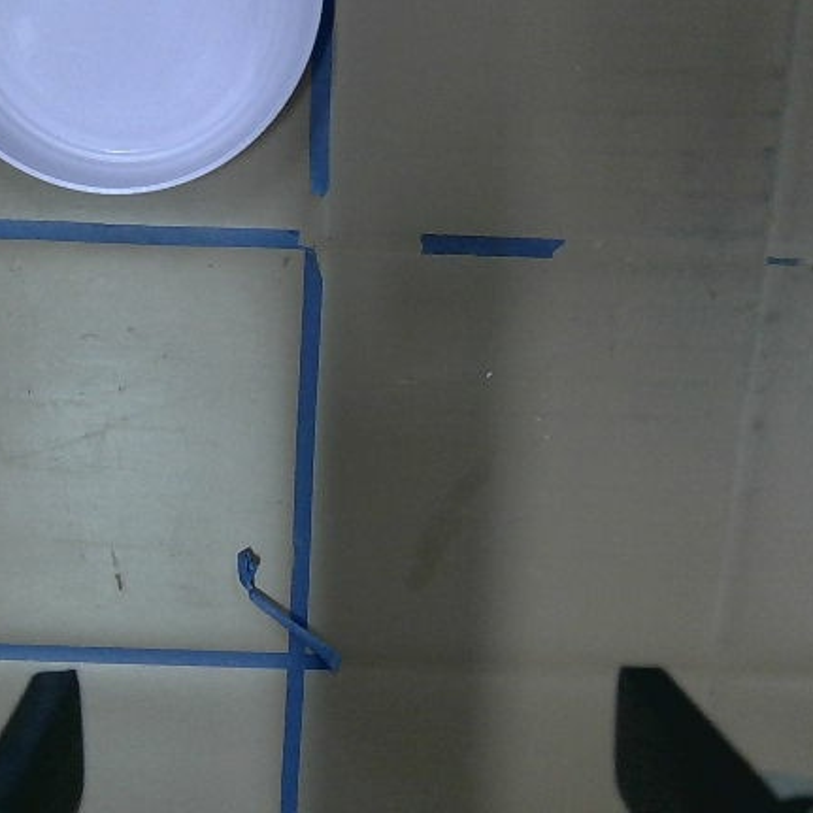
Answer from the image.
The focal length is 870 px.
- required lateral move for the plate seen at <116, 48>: Left
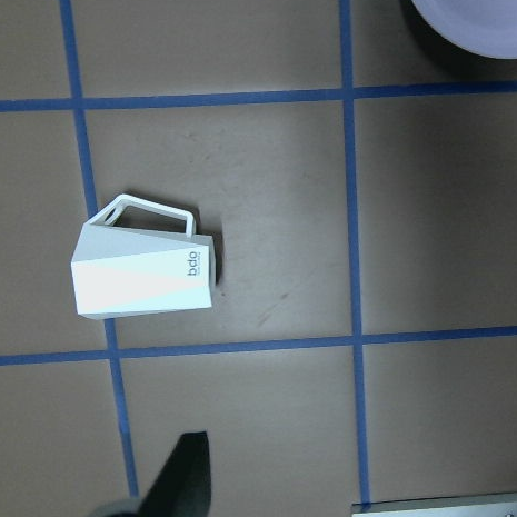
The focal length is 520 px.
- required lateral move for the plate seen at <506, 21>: Right
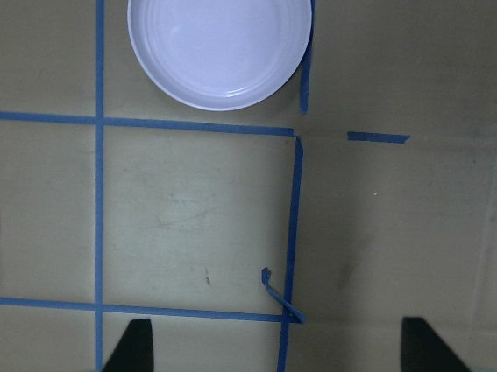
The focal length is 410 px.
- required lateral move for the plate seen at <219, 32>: Left
